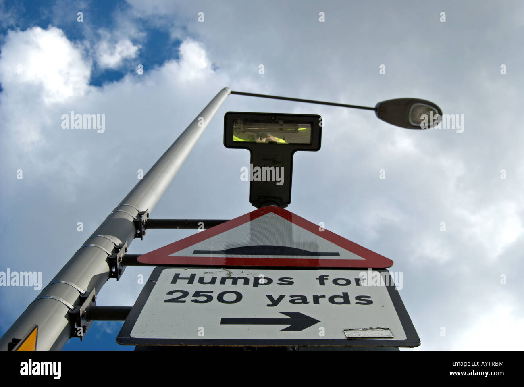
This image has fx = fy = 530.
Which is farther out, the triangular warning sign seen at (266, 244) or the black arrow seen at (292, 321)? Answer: The triangular warning sign, by depth.
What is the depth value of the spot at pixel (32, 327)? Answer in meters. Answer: Around 1.095 meters.
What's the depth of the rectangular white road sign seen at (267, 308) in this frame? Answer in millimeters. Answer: Depth: 1159 millimeters.
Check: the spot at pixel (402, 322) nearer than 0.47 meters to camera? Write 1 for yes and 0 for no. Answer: 0
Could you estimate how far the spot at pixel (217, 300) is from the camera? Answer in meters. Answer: 1.183 meters from the camera.
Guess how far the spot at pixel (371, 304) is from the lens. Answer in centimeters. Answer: Maybe 118.8 centimeters.
